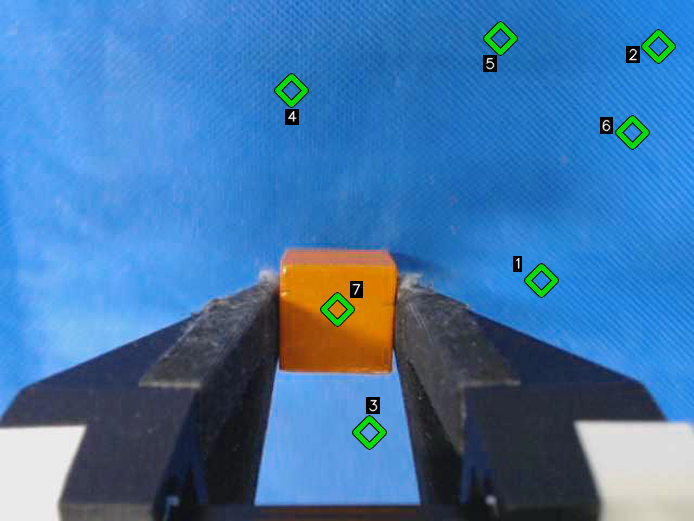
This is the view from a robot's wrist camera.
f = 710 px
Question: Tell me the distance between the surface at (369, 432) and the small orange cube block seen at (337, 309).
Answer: approximately 5.6 cm

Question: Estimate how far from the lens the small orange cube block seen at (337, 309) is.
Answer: approximately 15.3 cm

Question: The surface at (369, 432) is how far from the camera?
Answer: approximately 19.5 cm

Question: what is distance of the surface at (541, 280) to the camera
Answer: approximately 18.7 cm

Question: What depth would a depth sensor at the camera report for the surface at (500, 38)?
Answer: approximately 17.2 cm

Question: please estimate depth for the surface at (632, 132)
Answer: approximately 17.9 cm

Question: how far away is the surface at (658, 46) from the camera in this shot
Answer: approximately 17.4 cm

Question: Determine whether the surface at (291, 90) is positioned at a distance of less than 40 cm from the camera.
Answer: yes

